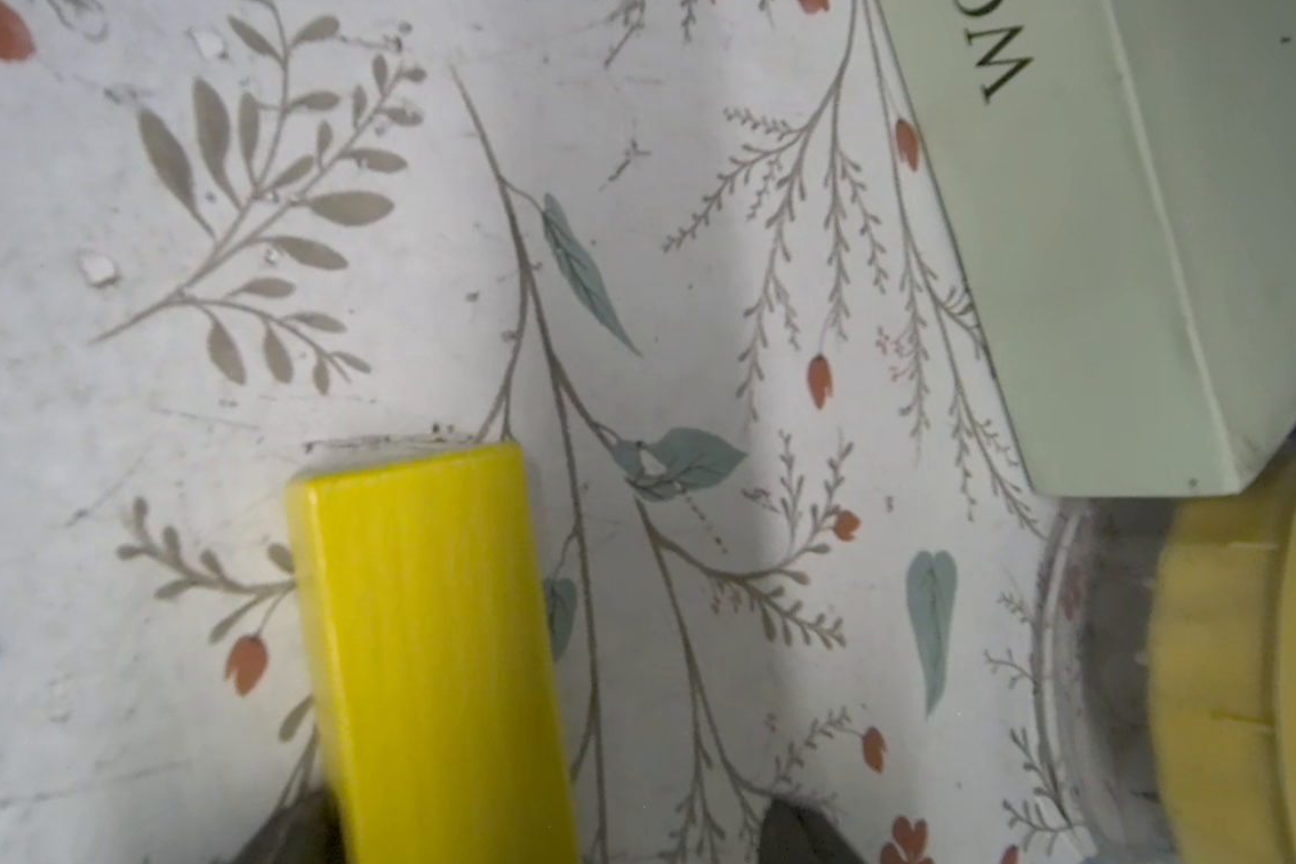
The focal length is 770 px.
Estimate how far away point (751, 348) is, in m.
0.145
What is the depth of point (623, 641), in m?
0.126
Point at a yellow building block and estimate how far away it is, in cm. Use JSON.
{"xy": [417, 535], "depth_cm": 9.4}
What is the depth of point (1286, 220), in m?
0.180
